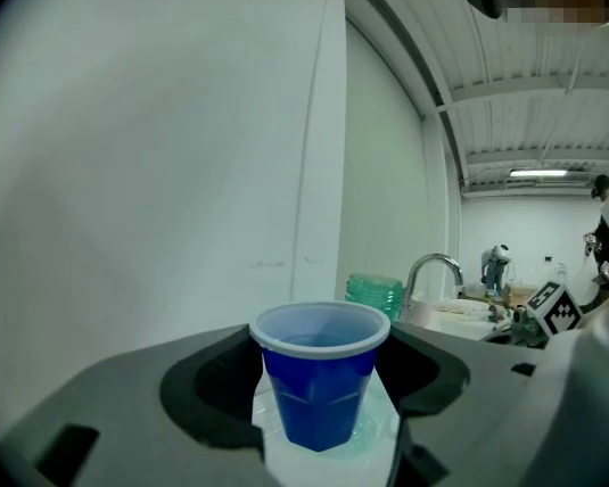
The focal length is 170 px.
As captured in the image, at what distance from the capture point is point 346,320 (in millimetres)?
89

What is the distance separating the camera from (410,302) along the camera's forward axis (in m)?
0.416

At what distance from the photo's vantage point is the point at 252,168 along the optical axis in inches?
7.91

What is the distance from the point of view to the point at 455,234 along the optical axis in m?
1.898

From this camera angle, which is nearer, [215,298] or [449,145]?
[215,298]

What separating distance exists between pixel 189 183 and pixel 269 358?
0.182 metres

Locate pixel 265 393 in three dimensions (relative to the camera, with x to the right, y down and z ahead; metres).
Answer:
(-0.062, 0.229, 0.214)

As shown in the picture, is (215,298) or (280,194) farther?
(280,194)

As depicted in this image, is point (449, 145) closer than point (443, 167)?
No

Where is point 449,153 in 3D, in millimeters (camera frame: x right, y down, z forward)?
(2206, -1400, 1938)

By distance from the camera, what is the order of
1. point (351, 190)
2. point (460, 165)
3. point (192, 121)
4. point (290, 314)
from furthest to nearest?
point (460, 165), point (351, 190), point (192, 121), point (290, 314)

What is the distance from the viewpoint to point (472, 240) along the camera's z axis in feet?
8.311

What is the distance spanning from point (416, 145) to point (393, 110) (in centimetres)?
47.2

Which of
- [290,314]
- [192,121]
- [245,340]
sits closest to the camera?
[245,340]

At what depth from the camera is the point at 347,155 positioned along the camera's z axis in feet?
1.769

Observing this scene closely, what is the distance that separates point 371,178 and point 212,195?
0.640m

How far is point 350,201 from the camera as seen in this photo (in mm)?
549

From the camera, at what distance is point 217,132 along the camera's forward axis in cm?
17.1

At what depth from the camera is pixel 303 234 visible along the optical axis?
9.89 inches

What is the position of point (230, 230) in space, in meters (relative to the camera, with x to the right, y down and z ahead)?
(-0.085, -0.015, 0.191)

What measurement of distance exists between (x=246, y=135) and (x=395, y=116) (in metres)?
1.172

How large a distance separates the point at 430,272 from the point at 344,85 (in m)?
1.619

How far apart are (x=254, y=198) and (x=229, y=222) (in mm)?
43
